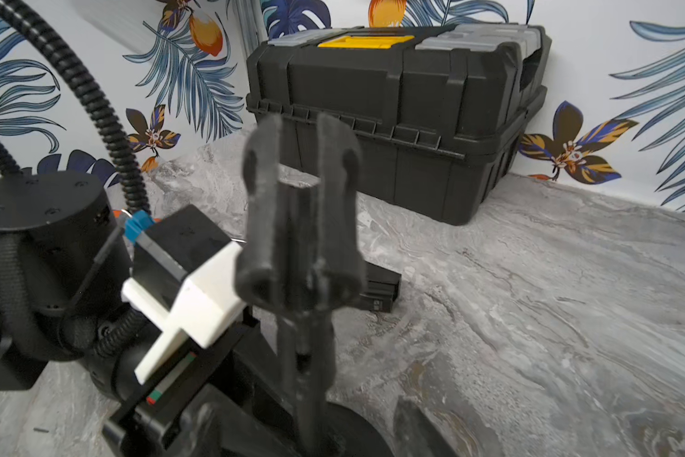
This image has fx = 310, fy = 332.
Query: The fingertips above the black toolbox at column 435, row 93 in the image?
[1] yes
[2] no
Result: 2
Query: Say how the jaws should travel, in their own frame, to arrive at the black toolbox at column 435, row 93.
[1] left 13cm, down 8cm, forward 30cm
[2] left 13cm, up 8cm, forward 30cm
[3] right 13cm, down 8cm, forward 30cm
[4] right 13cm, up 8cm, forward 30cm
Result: 4
